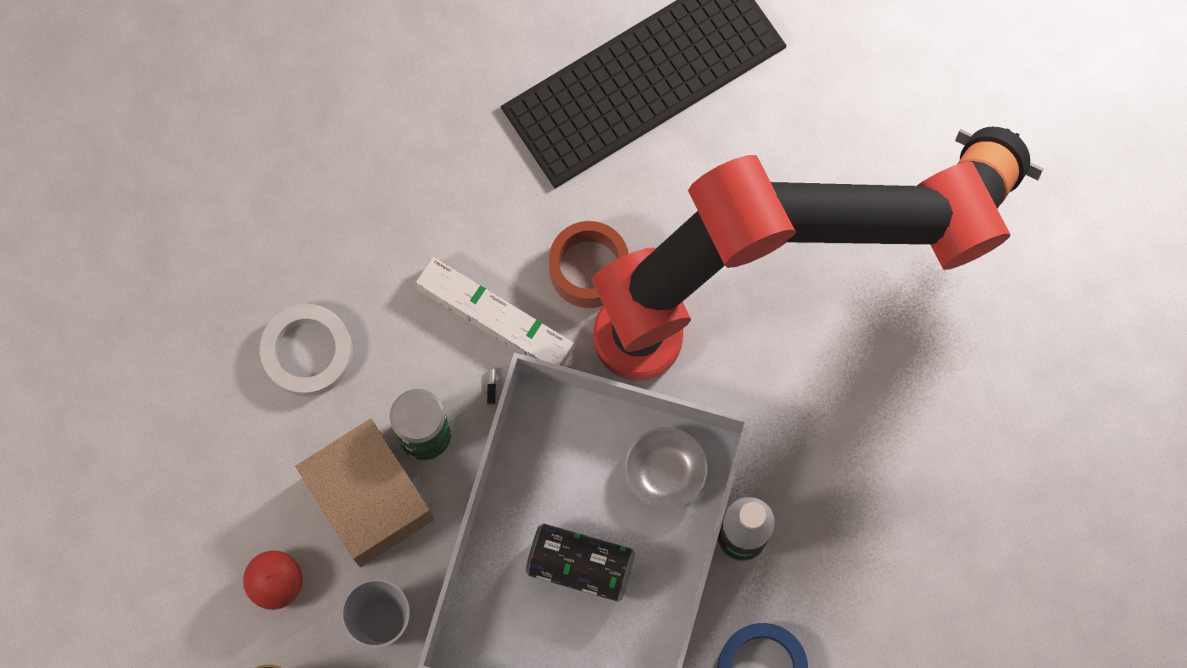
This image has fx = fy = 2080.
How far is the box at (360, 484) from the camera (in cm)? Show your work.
True size ≈ 14.4 cm
Edges: (333, 442), (397, 543)
Size in pixels = √((397 − 333)² + (543 − 442)²) = 120 px
Depth = focal length × true size / size in pixels = 2080 × 14.4 / 120 = 249.6 cm
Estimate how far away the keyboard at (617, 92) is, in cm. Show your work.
True size ≈ 35.5 cm
Edges: (527, 147), (758, 7)
Size in pixels = √((758 − 527)² + (147 − 7)²) = 270 px
Depth = focal length × true size / size in pixels = 2080 × 35.5 / 270 = 273.5 cm
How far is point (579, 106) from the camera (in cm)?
269.0
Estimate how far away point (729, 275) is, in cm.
265.1
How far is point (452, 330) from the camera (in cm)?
263.3
